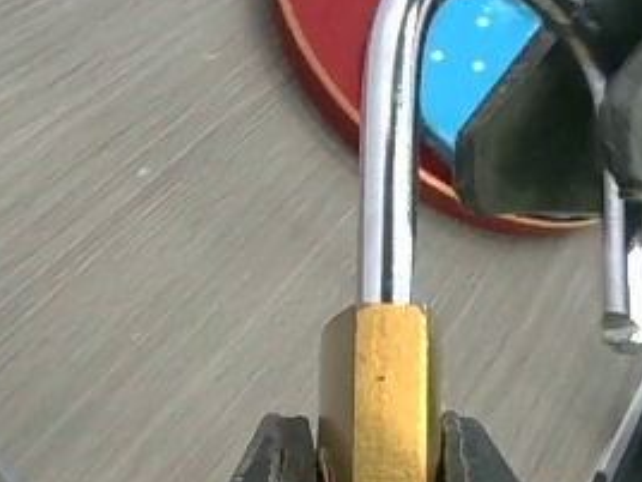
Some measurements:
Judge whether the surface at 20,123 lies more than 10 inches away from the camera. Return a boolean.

true

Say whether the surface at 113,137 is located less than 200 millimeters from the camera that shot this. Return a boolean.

false

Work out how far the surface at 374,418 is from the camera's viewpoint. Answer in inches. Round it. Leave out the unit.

4

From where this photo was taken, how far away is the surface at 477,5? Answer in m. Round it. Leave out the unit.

0.66

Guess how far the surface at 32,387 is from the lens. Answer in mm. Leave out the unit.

402

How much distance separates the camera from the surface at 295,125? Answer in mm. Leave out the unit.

547

